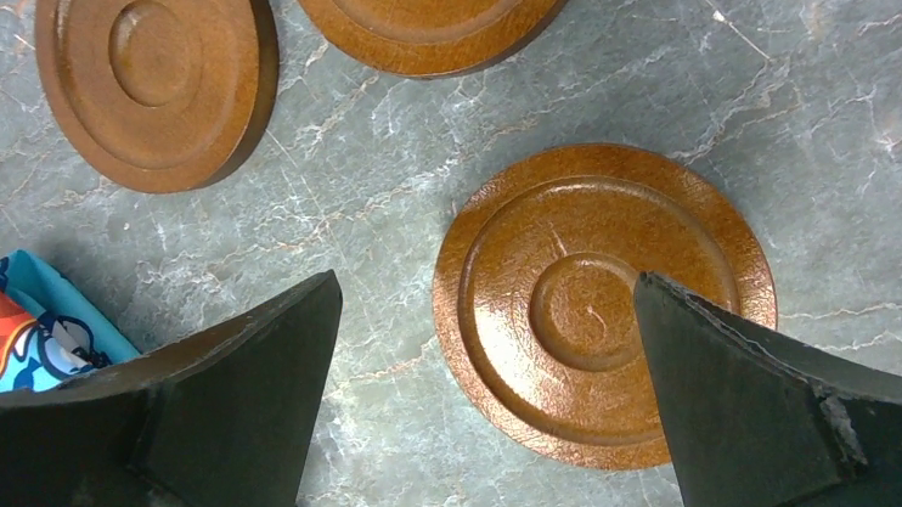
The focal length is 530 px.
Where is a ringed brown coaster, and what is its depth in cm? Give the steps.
Location: (591, 214)
Edge pixels: (495, 423), (693, 174)
Apparent size = sqrt((693 - 495)^2 + (423 - 174)^2) = 318 px
Physical size ≈ 10.8 cm
Distance = focal length * physical size / apparent size = 530 * 10.8 / 318 = 18.0 cm
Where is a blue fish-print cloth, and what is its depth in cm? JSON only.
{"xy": [48, 339], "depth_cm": 20.9}
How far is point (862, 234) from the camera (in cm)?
15.4
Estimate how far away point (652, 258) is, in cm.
16.3
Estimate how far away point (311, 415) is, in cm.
12.6
